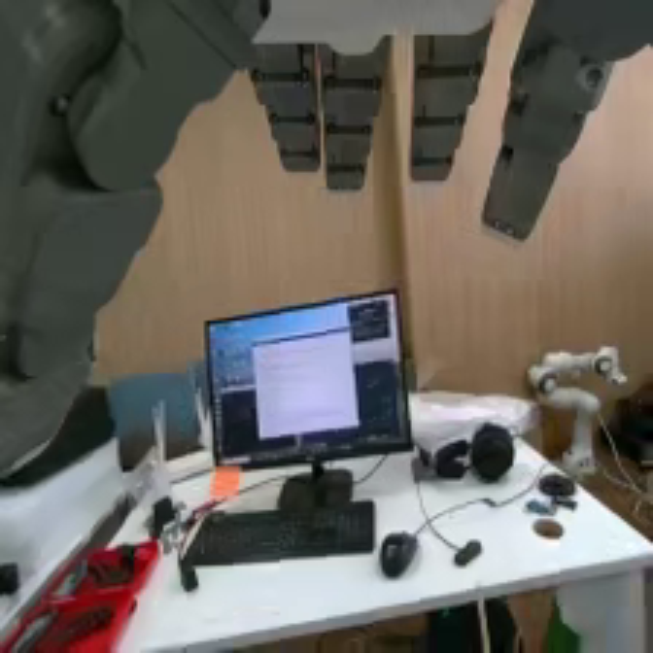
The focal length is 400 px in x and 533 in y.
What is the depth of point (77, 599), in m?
0.813
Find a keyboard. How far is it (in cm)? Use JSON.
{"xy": [348, 529], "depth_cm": 91.9}
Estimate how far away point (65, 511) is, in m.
1.067
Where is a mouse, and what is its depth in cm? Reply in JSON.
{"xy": [397, 549], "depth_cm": 79.3}
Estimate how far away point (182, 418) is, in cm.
239.4
